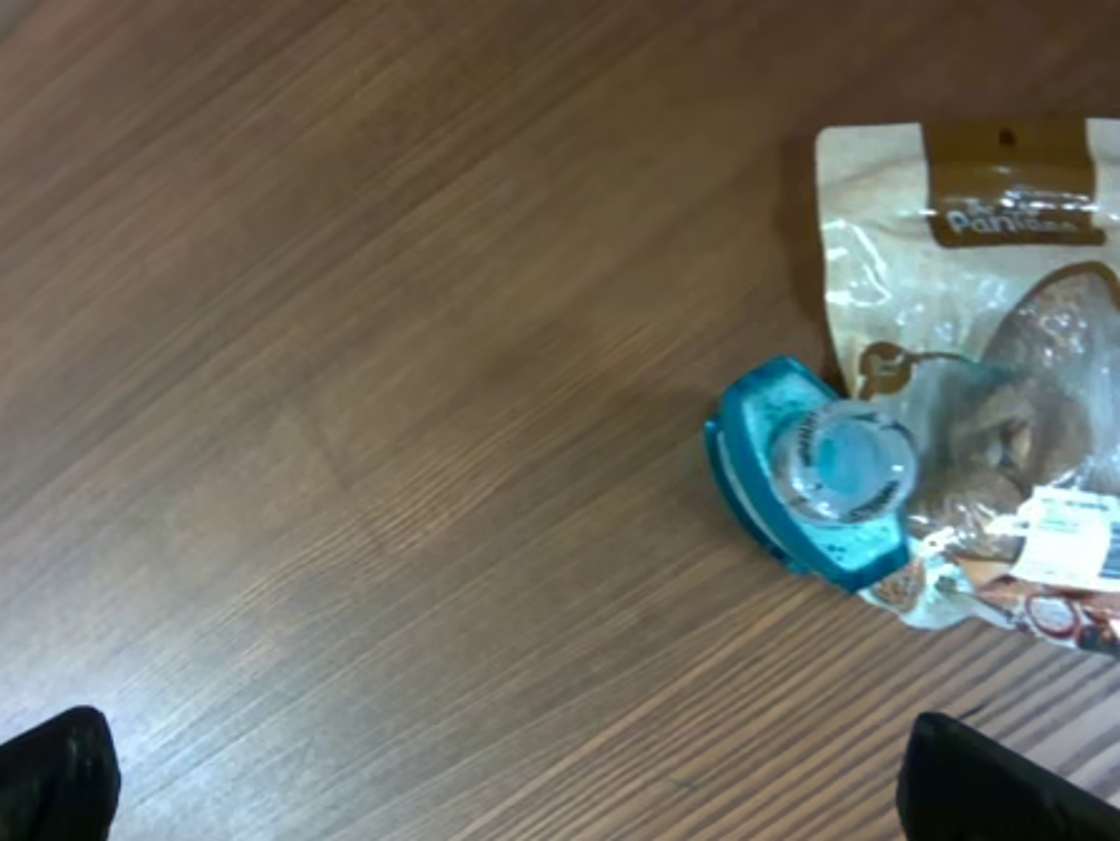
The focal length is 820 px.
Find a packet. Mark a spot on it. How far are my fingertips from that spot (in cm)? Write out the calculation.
Where the fingertips would meet: pixel (505, 751), depth ≈ 9.5 cm
Packet: pixel (1010, 288), depth ≈ 33.1 cm
Ahead = object depth - fingertip depth = 33.1 - 9.5 = 23.6 cm
Right of the fingertips ≈ 20.6 cm
Down from the fingertips ≈ -10.2 cm
Distance = √(ahead² + right² + down²) = √(23.6² + 20.6² + (-10.2)²) = 32.9 cm
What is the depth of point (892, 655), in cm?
35.9
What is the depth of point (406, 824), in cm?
39.1
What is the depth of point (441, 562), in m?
0.398
